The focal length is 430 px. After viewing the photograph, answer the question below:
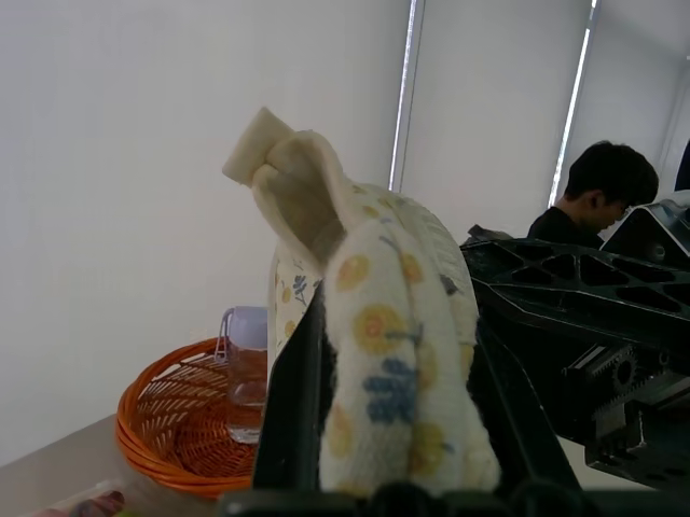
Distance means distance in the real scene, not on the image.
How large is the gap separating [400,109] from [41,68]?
2.255 feet

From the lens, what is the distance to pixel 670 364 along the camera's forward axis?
92 millimetres

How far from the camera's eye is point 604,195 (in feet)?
3.592

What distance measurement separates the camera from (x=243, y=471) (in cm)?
40.6

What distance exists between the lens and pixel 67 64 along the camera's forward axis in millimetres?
552

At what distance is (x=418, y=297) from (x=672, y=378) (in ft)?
0.238

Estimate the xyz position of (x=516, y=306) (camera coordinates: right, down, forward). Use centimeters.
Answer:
(3.7, 1.0, 9.1)

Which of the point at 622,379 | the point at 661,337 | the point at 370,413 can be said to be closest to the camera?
the point at 370,413

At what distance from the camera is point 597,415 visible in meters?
0.117

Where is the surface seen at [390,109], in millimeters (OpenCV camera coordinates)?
(102, -335, 949)

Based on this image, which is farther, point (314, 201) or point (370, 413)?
point (314, 201)

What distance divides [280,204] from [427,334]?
4.3 centimetres

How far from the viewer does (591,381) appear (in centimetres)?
12.1

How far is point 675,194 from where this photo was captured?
0.458 ft

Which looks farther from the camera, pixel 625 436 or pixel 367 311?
pixel 625 436

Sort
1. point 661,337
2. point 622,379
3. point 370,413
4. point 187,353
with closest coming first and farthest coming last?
point 370,413
point 661,337
point 622,379
point 187,353

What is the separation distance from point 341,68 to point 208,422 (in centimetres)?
70.4

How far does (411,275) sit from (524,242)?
5.3 centimetres

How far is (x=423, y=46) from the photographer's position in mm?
1020

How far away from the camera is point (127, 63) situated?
598 mm

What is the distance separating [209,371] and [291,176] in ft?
1.599

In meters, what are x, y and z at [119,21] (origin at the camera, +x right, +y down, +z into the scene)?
(-0.310, -0.327, 0.576)

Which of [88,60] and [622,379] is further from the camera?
[88,60]
